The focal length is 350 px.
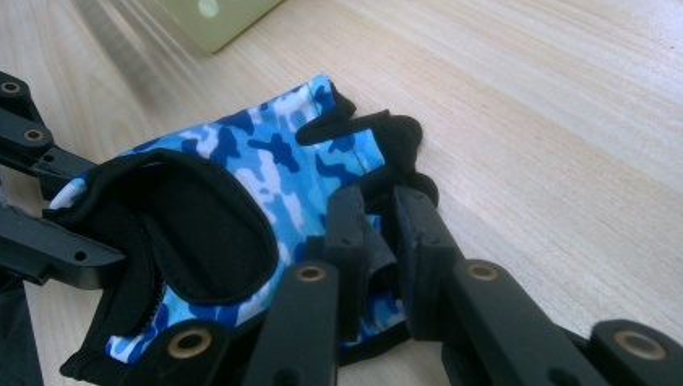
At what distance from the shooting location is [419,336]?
0.243 ft

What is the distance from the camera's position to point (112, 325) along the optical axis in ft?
0.350

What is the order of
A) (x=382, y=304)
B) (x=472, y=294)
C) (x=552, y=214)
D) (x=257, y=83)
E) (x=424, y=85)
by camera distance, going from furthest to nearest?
(x=257, y=83)
(x=424, y=85)
(x=552, y=214)
(x=382, y=304)
(x=472, y=294)

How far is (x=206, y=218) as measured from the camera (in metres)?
0.094

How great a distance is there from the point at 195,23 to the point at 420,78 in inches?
4.32

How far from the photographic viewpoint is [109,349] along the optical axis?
104 millimetres

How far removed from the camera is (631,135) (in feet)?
0.352

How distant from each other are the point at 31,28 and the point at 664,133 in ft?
1.224

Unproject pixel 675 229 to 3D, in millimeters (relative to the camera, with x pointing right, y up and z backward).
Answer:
(89, -10, -93)

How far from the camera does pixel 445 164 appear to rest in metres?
0.120

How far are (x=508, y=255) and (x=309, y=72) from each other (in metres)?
0.111

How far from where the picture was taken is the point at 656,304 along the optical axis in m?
0.087

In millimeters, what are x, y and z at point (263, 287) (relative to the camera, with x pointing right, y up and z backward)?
(-19, -23, -85)

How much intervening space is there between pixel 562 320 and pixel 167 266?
11.3cm

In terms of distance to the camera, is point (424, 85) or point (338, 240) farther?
point (424, 85)

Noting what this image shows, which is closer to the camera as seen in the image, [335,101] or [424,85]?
[335,101]

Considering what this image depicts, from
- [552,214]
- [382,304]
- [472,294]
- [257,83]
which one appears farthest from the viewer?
[257,83]

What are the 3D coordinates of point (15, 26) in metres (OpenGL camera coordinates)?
(-0.246, 0.126, -0.266)

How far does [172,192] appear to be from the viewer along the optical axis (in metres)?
0.103

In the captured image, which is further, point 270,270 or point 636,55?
point 636,55

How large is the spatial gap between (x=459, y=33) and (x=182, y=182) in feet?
0.398

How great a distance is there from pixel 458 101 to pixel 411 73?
24 mm

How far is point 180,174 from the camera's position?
0.097 meters
